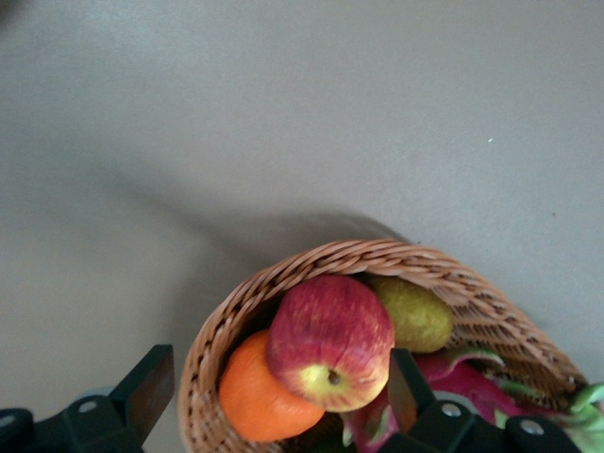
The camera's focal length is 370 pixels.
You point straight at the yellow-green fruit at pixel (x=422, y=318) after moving 8 centimetres right and 0 centimetres up.
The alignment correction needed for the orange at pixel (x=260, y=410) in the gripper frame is 2 centimetres left and 5 centimetres down.
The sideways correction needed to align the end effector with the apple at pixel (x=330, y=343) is 2 centimetres right.
